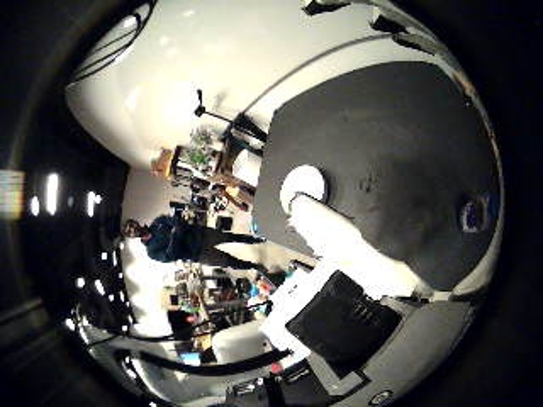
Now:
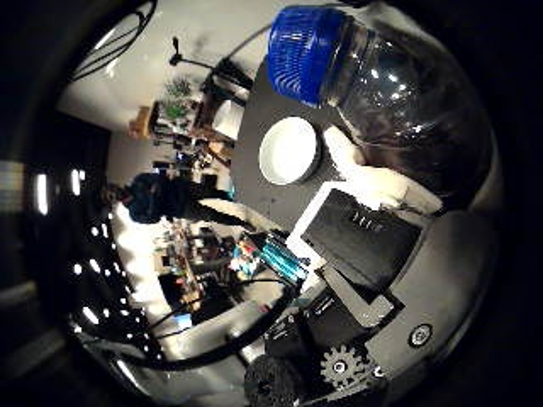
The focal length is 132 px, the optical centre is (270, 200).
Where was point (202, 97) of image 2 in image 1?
[222, 146]
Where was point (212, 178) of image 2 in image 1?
[228, 221]
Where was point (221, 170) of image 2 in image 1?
[236, 213]
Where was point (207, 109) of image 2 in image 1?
[226, 157]
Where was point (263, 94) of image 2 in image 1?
[278, 145]
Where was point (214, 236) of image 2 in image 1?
[228, 277]
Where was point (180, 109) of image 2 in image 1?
[203, 156]
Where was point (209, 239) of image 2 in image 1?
[223, 281]
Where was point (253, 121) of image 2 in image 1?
[271, 168]
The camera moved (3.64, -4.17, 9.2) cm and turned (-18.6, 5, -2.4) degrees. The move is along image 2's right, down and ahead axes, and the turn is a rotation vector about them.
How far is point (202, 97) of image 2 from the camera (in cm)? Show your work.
Same point in image 1: (222, 146)
Lens distortion: too large to triangulate
Depth by eye ≈ 99.1 cm
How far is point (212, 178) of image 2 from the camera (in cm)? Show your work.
Same point in image 1: (228, 221)
Lens distortion: small
With the camera's turn undone = (228, 221) rotated by (18.6, -5, 2.4) degrees = (215, 176)
Parallax in x = 215 − 212 = 3 px, too small to triangulate
Depth by eye ≈ 281.6 cm
